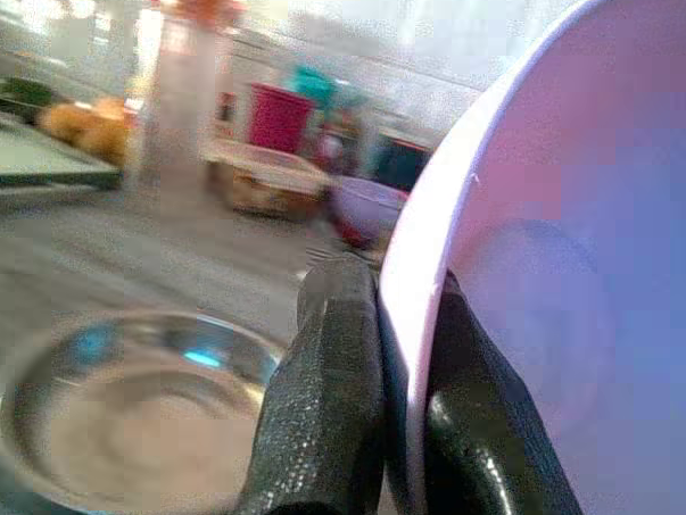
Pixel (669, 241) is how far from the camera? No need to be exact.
That's 5 inches.
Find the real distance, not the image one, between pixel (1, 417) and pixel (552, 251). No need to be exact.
Around 8 inches.
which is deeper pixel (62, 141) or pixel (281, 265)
Pixel (62, 141) is more distant.
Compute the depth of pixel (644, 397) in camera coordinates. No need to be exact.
6 inches from the camera.
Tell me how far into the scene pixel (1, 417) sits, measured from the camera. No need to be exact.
It's about 7 inches away.
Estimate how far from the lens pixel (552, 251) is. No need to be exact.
About 5 inches.
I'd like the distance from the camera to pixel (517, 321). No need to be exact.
The depth is 5 inches.
